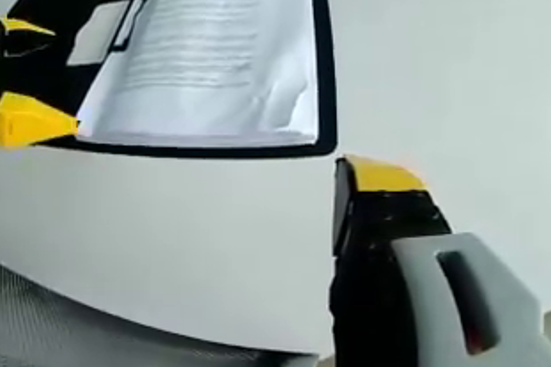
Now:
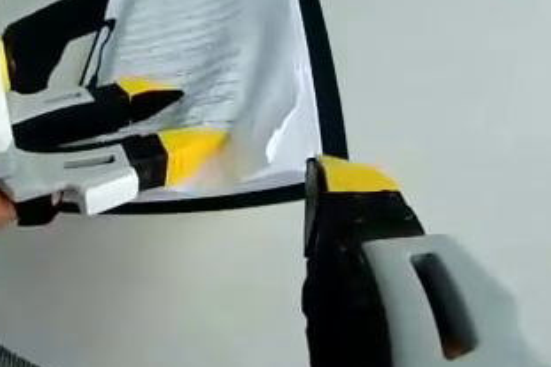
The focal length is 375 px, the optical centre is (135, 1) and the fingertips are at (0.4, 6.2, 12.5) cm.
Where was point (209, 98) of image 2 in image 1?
[229, 67]
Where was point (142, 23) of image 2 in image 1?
out of view
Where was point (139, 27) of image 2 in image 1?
[168, 1]
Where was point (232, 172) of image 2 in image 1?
[246, 129]
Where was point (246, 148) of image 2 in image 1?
[260, 111]
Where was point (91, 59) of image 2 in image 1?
[123, 23]
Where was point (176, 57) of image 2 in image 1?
[202, 31]
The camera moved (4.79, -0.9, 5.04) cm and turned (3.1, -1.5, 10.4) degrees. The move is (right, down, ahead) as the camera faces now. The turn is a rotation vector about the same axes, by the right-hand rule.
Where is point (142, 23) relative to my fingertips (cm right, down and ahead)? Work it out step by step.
Same point in image 1: out of view, so can't triangulate
Depth by eye ~ 36.2 cm
Right of the camera = (x - centre x) * depth / focal length = (142 - 135) * 36.2 / 375 = 0.7 cm
Down from the camera = (y - centre y) * depth / focal length = (23 - 1) * 36.2 / 375 = 2.1 cm
From the fingertips = (right, down, depth) - fingertips = (0.7, 2.1, 36.2) - (0.4, 6.2, 12.5) = (0.3, -4.1, 23.7) cm
If I closed now, would that point be between the fingertips? no
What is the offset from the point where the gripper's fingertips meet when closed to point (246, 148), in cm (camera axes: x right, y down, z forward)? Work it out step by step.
Same point in image 1: (260, 111)
Lens distortion: too large to triangulate
Depth by eye ~ 20.1 cm
Right of the camera ~ 6.5 cm
Down from the camera ~ 8.7 cm
From the fingertips = (right, down, depth) - fingertips = (6.5, 8.7, 20.1) - (0.4, 6.2, 12.5) = (6.1, 2.5, 7.6) cm
If I closed now, would that point be between the fingertips? no
